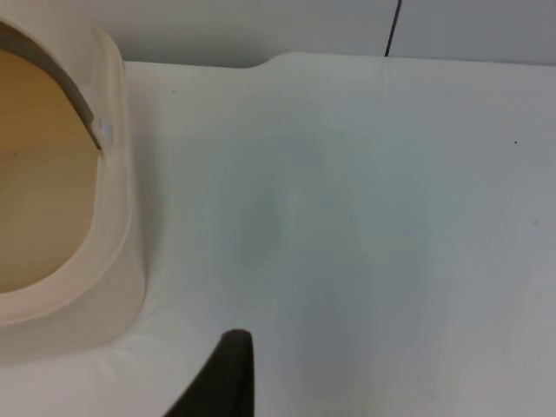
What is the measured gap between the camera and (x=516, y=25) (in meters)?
0.552

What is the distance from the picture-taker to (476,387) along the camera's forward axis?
0.427 m

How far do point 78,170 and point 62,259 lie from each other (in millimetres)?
94

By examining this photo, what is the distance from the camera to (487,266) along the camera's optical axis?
0.478 meters

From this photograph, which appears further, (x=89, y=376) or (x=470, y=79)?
(x=470, y=79)

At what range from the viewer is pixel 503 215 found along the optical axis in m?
0.504

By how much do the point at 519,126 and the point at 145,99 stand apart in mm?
395

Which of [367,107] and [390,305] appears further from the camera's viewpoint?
[367,107]

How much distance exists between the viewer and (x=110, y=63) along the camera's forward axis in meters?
0.400

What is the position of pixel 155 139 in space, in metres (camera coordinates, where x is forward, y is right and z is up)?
(0.543, -0.125, 0.086)

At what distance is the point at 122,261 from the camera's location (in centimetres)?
35.5

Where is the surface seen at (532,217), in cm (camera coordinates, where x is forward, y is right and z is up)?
(50.4, 24.1, 0.6)

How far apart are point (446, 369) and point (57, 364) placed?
31.5 centimetres

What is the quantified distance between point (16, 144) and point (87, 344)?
0.228 m

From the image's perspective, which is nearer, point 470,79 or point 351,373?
point 351,373

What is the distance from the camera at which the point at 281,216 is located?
1.644 feet

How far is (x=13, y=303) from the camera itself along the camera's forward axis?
315 mm
